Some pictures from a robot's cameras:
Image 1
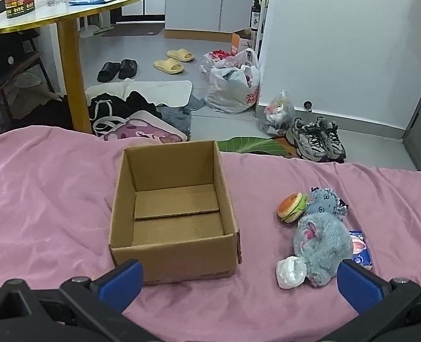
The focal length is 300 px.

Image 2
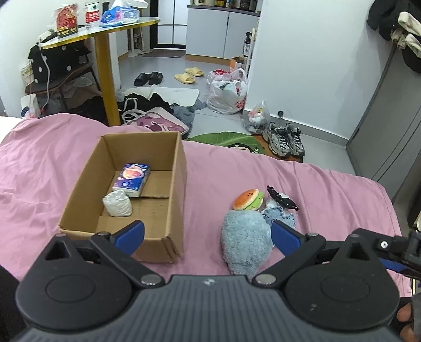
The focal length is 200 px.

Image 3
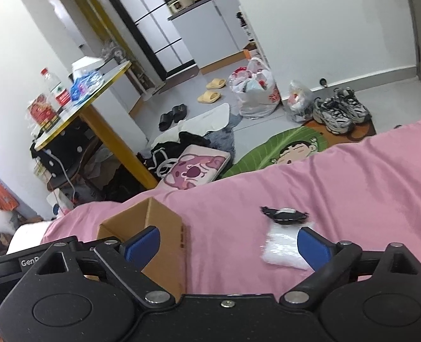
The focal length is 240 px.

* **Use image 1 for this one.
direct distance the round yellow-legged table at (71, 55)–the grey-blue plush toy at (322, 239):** 993 mm
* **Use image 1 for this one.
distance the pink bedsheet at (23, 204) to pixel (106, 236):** 198 mm
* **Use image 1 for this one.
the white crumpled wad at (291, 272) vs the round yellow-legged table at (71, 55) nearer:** the white crumpled wad
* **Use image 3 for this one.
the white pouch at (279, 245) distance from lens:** 295 mm
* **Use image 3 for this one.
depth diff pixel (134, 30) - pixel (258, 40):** 1468 mm
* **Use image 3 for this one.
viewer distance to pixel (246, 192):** 417 mm
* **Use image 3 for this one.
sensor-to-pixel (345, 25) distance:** 902 mm
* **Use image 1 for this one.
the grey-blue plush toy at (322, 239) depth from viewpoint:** 379 mm
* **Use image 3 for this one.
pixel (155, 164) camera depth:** 1342 mm
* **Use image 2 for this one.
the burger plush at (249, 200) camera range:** 325 mm
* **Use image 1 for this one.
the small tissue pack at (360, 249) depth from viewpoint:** 419 mm
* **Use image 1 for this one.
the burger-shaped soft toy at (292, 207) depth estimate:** 467 mm
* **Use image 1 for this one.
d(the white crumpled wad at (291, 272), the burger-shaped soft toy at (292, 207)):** 125 mm
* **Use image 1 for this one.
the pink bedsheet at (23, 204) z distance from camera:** 485 mm
